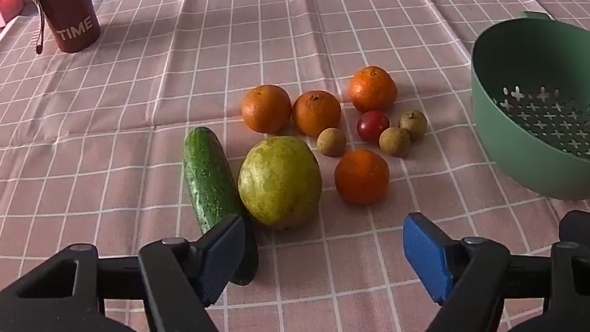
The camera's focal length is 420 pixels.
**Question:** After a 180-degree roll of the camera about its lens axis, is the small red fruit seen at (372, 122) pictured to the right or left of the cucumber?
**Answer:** left

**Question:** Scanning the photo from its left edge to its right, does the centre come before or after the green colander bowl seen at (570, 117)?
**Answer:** before

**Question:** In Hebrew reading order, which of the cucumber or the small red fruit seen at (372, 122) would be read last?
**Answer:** the cucumber

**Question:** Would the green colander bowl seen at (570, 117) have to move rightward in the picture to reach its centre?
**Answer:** no

